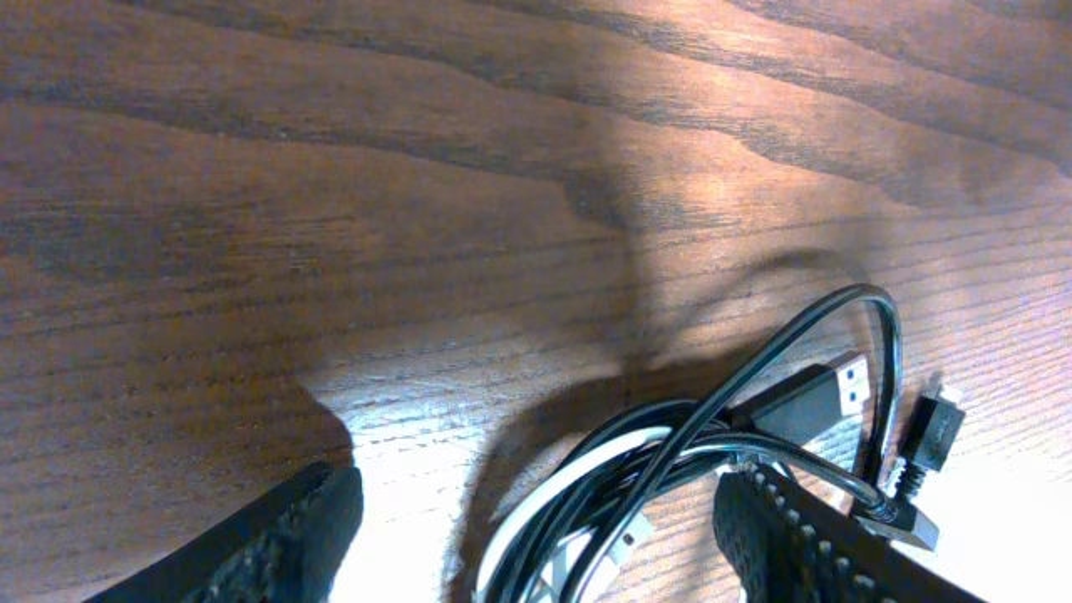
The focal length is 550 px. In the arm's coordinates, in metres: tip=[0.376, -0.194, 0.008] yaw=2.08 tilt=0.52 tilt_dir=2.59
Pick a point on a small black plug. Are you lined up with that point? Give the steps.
Small black plug: at (935, 421)
Where the gripper would land: (500, 454)
Gap right in the image ≈ 0.141 m
Gap up in the image ≈ -0.018 m (as if seen from straight overhead; perspective puts the point's pixel above the landing spot)
Image right, in the arm's axes = (cos(yaw), sin(yaw)) = (cos(2.08), sin(2.08)) = (-0.487, 0.873)
Image up, in the arm's axes = (-sin(yaw), cos(yaw)) = (-0.873, -0.487)
Move = gap right × image right + gap up × image up = 0.141 × (-0.487, 0.873) + (-0.018) × (-0.873, -0.487) = (-0.053, 0.132) m
Goal = tip + move = (0.376, -0.194) + (-0.053, 0.132) = (0.323, -0.062) m
Length of the move = √((-0.053)² + 0.132²) = 0.142 m
Lined up (within 0.02 m)? 0.142 ≥ 0.02, so no
